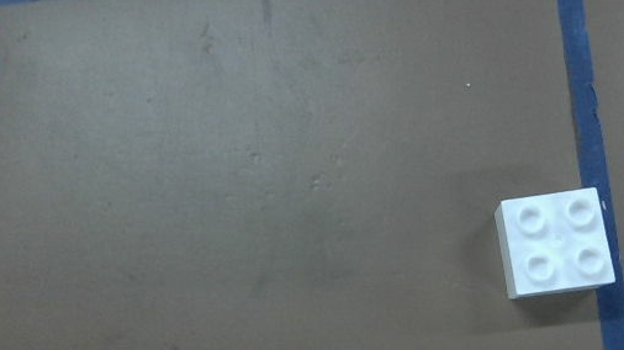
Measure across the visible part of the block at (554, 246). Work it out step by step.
Physical size ≈ 3.2 cm
Edges: (546, 194), (562, 291)
Size in pixels = √((562 − 546)² + (291 − 194)²) = 98 px
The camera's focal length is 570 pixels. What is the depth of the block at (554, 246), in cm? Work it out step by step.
Distance = focal length × physical size ÷ size in pixels = 570 × 3.2 ÷ 98 = 18.6 cm
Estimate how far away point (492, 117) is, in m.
0.22
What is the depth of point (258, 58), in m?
0.23
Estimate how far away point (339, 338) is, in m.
0.20
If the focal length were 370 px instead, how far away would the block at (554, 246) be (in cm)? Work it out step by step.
Distance = focal length × physical size ÷ size in pixels = 370 × 3.2 ÷ 98 = 12.1 cm
